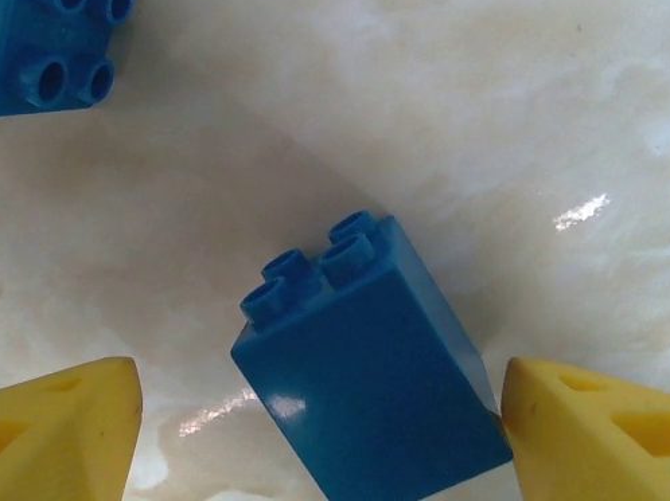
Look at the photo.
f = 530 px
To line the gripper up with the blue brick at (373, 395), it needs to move 0.8 centimetres right.
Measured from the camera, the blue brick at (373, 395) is 8.7 centimetres away.
